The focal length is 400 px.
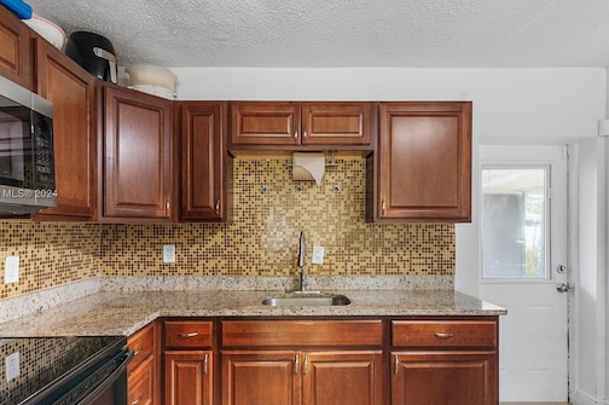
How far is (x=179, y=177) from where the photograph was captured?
2.37 metres

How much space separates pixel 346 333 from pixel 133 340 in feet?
3.49

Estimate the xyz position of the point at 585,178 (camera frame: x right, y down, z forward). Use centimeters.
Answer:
(204, -18, 296)

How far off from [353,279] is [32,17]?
7.36 ft

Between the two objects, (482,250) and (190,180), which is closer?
(190,180)

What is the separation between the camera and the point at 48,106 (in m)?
1.46

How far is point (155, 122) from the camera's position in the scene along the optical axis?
7.39 feet

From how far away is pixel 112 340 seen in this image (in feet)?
5.04

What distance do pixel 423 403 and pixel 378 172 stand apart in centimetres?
129

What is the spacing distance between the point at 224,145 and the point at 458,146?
1.42 m

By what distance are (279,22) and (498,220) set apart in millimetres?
2229

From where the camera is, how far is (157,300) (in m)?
2.33

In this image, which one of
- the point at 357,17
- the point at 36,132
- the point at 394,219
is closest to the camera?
the point at 36,132

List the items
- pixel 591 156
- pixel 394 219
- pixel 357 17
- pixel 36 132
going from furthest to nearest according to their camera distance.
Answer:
pixel 591 156, pixel 394 219, pixel 357 17, pixel 36 132

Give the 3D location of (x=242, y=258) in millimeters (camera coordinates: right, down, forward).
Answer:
(-427, 377, 2687)

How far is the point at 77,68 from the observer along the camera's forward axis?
1.79 m

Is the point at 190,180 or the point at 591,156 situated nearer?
the point at 190,180

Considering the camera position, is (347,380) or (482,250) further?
(482,250)

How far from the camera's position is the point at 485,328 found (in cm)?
217

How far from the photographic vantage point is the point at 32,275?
6.45 feet

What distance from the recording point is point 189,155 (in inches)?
93.3

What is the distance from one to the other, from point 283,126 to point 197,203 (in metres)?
0.70

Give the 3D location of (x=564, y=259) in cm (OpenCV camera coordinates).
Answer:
(199, 43, 312)
